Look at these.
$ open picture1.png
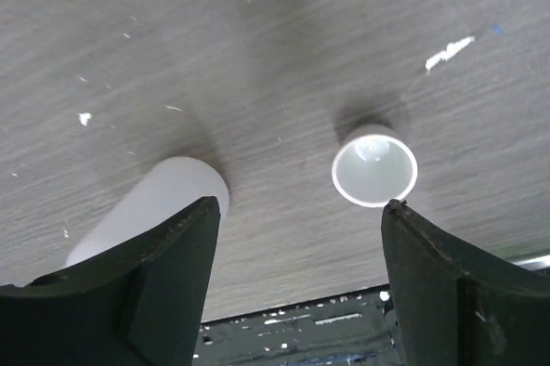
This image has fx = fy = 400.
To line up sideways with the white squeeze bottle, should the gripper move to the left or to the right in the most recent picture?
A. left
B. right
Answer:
A
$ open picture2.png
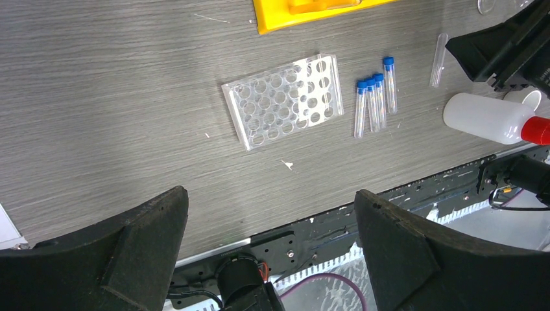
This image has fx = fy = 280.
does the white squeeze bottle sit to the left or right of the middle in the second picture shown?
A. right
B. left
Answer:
A
